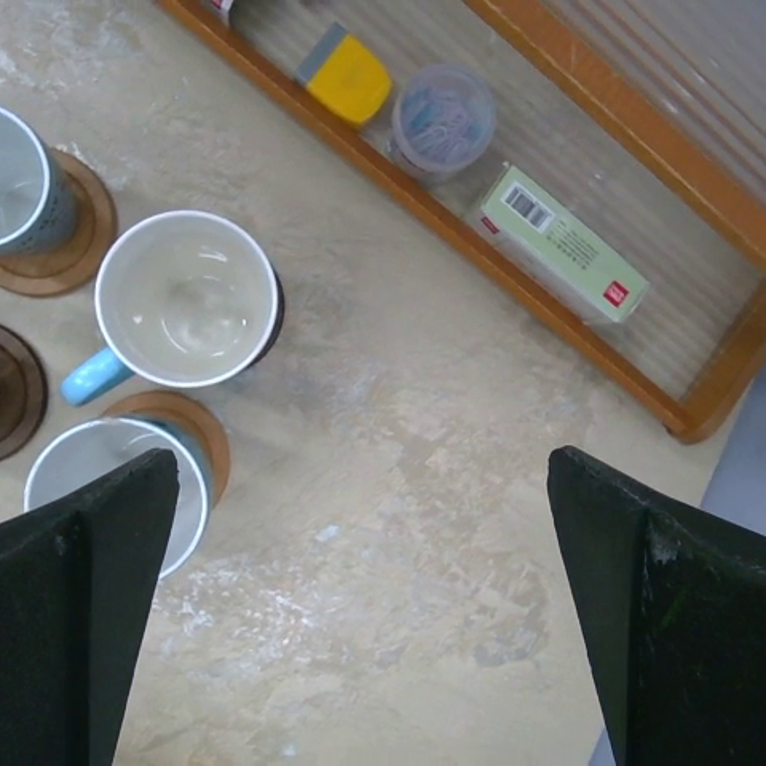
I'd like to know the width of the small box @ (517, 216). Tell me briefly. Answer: Around 42 millimetres, I'd say.
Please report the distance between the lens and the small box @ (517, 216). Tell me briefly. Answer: Depth: 371 millimetres.
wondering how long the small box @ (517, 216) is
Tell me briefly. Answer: Around 113 millimetres long.
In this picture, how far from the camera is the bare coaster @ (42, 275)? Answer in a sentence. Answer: The camera is 376 millimetres from the bare coaster @ (42, 275).
